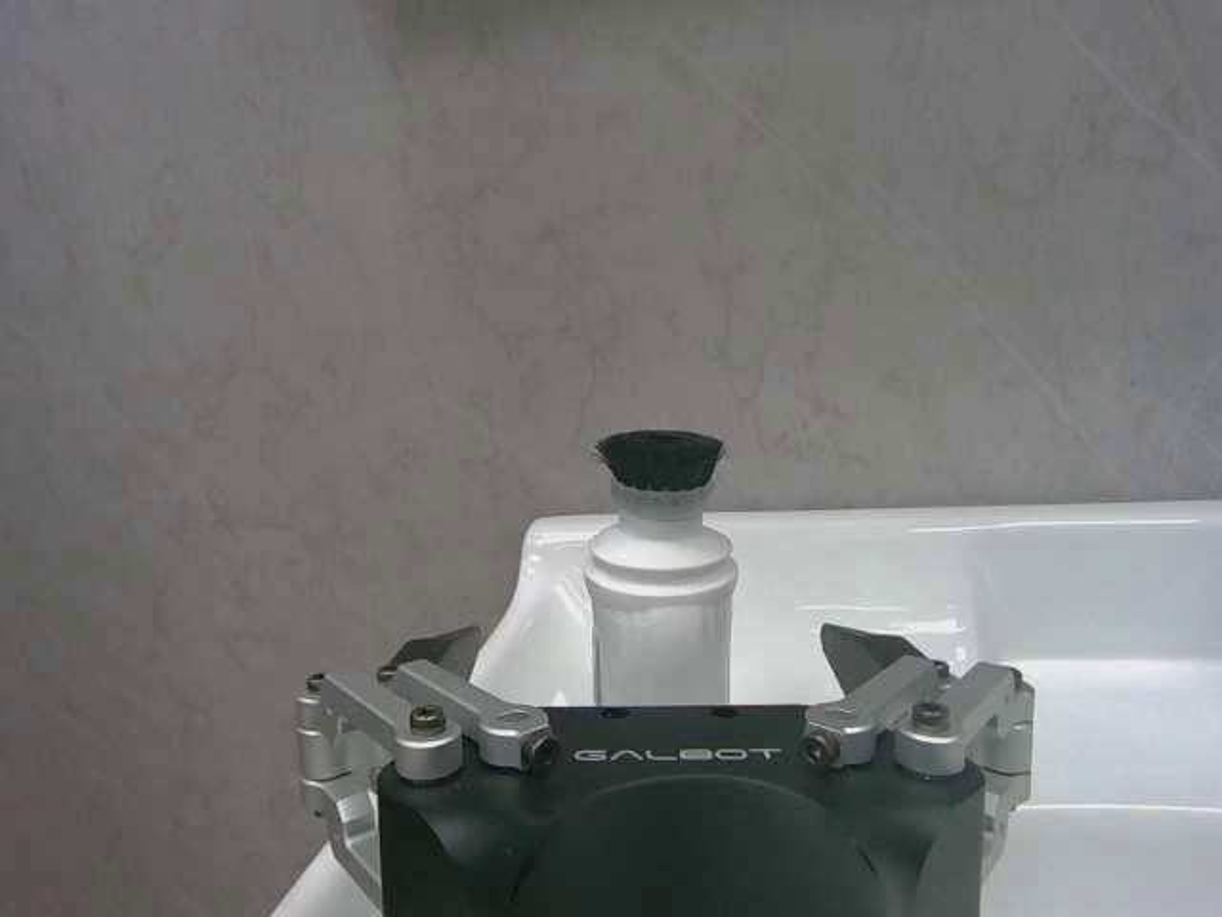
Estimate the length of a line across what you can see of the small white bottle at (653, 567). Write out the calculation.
Actual size ≈ 3.9 cm
Edge pixels: (585, 567), (736, 567)
Size in pixels = 736 - 585 = 151 px
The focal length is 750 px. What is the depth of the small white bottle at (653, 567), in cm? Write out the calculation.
Depth = focal length × actual size / size in pixels = 750 × 3.9 / 151 = 19.4 cm
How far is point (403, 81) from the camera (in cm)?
35.6
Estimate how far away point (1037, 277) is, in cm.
32.4
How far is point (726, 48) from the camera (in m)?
0.327
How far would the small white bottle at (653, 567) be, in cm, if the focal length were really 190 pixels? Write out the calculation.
Depth = focal length × actual size / size in pixels = 190 × 3.9 / 151 = 4.9 cm
